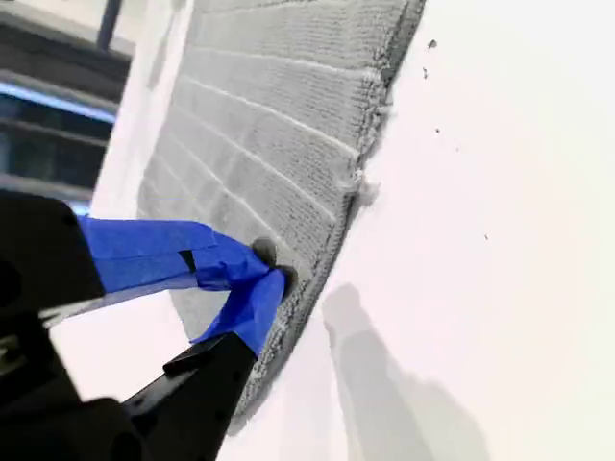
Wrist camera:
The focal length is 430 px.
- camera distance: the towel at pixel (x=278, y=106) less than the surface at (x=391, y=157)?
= no
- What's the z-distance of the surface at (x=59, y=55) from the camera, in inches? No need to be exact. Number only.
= 79
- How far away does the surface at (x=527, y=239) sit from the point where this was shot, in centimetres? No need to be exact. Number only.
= 10
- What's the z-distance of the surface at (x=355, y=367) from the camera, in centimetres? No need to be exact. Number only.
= 14
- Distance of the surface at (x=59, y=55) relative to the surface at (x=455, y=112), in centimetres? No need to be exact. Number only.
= 236
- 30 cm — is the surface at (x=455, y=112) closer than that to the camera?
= yes
